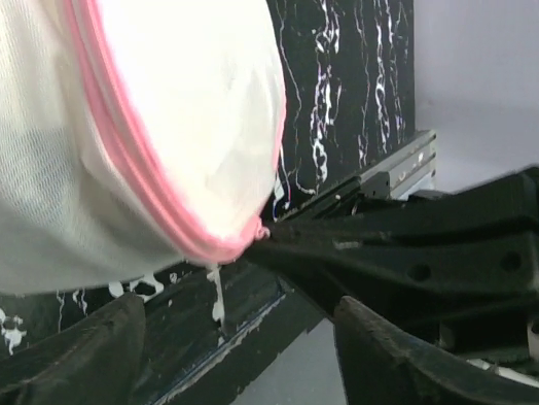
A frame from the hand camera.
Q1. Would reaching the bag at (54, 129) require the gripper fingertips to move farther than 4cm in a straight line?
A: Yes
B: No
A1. A

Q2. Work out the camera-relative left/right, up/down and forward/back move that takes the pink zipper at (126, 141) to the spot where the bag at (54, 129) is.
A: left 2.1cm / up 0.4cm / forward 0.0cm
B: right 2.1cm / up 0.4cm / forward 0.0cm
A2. A

